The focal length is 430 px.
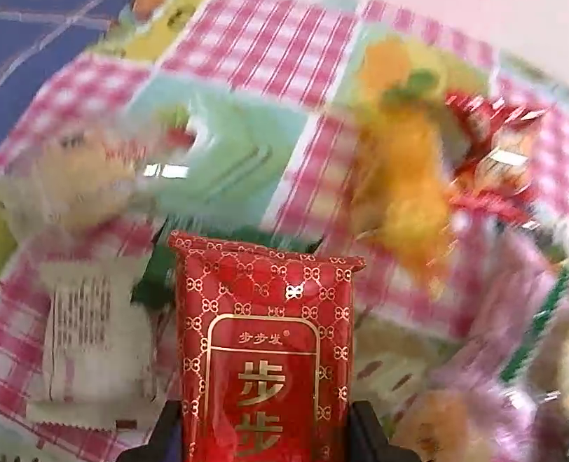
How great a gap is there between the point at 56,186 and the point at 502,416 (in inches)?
9.23

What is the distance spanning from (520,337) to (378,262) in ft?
0.28

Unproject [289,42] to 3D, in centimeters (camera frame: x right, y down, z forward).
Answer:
(0.5, -14.8, 31.4)

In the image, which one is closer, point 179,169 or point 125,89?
point 179,169

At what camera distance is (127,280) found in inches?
7.52

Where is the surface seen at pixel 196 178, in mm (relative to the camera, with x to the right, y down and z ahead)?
(-50, -31, 244)

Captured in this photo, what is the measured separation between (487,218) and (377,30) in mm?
184

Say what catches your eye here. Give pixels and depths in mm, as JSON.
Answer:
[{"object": "red packet", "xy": [261, 423], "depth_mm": 108}]

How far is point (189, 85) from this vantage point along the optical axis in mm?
285

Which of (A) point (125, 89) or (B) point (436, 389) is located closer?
(B) point (436, 389)

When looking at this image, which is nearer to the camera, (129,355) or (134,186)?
(129,355)

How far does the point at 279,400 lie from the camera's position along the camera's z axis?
4.35 inches

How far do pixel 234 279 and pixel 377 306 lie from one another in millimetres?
116

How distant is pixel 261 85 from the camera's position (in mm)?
291

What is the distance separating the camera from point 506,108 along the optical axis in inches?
9.41

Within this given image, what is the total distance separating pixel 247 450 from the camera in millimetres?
105

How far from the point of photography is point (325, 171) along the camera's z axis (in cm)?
25.6

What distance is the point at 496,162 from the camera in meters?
0.22
